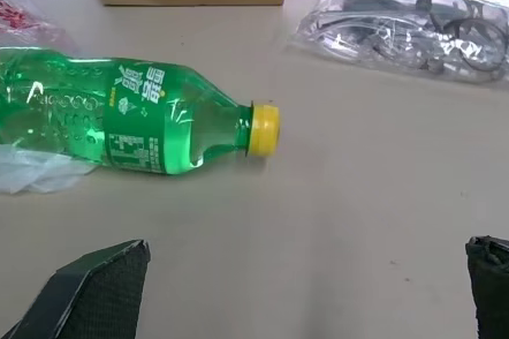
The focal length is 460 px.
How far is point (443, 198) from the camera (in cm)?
27.1
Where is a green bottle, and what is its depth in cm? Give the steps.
Pixel: (121, 113)
Edges: (118, 168), (132, 60)
Apparent size = sqrt((132 - 118)^2 + (168 - 60)^2) = 109 px
Actual size ≈ 5.7 cm
Depth = focal length * actual size / apparent size = 460 * 5.7 / 109 = 24.1 cm
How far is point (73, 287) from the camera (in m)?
0.071
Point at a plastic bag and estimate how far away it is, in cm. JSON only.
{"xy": [477, 27], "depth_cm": 39.0}
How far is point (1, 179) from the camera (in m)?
0.232
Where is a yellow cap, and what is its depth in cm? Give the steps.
Pixel: (264, 130)
Edges: (261, 156), (268, 105)
Apparent size = sqrt((268 - 261)^2 + (156 - 105)^2) = 51 px
Actual size ≈ 2.9 cm
Depth = focal length * actual size / apparent size = 460 * 2.9 / 51 = 26.2 cm
